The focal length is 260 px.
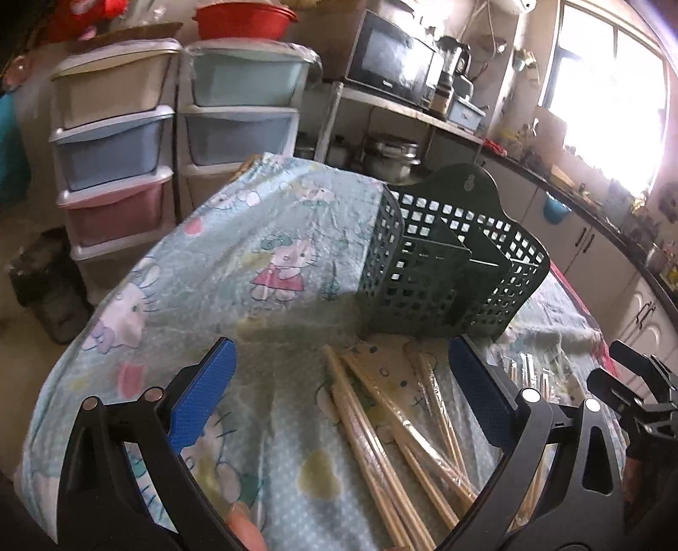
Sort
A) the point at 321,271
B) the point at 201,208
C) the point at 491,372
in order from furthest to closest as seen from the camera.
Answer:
the point at 201,208
the point at 321,271
the point at 491,372

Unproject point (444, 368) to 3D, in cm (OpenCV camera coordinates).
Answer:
(9.9, 9.1, 21.7)

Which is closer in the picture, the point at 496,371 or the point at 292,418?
the point at 496,371

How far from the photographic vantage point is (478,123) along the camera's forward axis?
1.226m

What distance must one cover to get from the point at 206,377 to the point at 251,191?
36.6 centimetres

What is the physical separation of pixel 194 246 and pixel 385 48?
80.1 cm

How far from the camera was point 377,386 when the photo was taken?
0.188m

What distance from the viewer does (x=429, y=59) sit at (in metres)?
0.707

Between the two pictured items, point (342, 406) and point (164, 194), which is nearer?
point (342, 406)

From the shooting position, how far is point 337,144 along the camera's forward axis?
3.282ft

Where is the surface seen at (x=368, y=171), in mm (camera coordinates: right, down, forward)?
(124, -405, 1016)

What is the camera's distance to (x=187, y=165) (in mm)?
553

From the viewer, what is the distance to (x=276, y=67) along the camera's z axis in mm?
484

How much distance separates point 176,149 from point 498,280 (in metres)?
0.716

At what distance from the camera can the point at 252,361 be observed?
0.602ft

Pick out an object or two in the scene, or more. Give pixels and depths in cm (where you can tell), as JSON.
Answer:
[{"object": "light blue cartoon-print cloth", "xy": [254, 263], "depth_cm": 27.3}, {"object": "dark green mesh utensil basket", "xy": [449, 263]}]

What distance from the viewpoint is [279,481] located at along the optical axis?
11.7cm

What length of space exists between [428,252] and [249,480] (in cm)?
19.5
